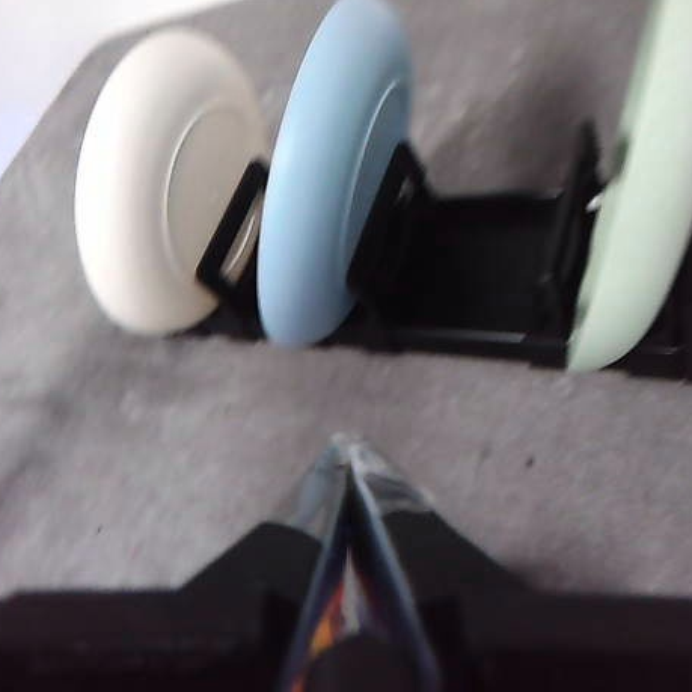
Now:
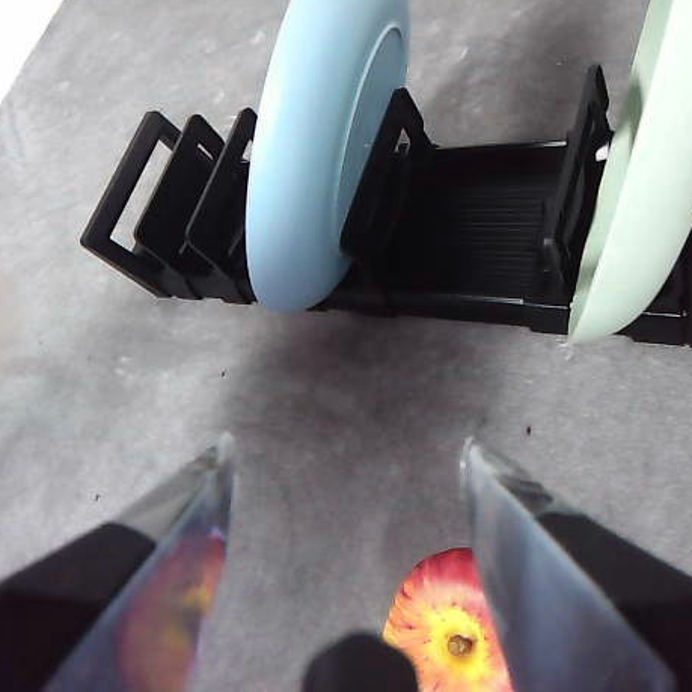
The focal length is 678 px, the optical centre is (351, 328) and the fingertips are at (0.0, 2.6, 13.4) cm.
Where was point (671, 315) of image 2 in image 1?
[665, 352]
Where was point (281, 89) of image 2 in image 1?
[291, 144]
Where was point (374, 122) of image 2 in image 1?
[378, 174]
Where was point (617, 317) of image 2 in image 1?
[611, 349]
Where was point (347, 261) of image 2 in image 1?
[352, 300]
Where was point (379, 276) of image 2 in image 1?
[384, 314]
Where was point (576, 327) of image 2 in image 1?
[573, 360]
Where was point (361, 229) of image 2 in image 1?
[365, 272]
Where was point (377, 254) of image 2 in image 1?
[382, 294]
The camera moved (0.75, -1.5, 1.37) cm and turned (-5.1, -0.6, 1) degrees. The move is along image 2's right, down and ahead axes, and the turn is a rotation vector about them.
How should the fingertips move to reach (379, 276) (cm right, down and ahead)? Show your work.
In image 1: (384, 314)
Lens distortion: small
With the camera's turn undone = (384, 314) rotated by (5.1, 0.6, -1) degrees = (391, 253)
Parallax in y = 253 - 276 = -23 px
Pixels from centre = 253 - 328 = -75 px
Depth = (focal length × move down - pixels from centre × move ahead) / parallax = (678 × (-1.5) - (-75) × 1.37) / (-23) = (-1017 - (-102.75)) / (-23) = -914.25 / (-23) = 39.8 cm
Right of the camera = (x - centre x) × depth / focal length = (379 - 351) × 39.8 / 678 = 1.6 cm
Down from the camera = (y - centre y) × depth / focal length = (276 - 328) × 39.8 / 678 = -3.1 cm
From the fingertips = (right, down, depth) - fingertips = (1.6, -3.1, 39.8) - (0.0, 2.6, 13.4) = (1.6, -5.7, 26.4) cm
Would closing now pinch that exact spot? no
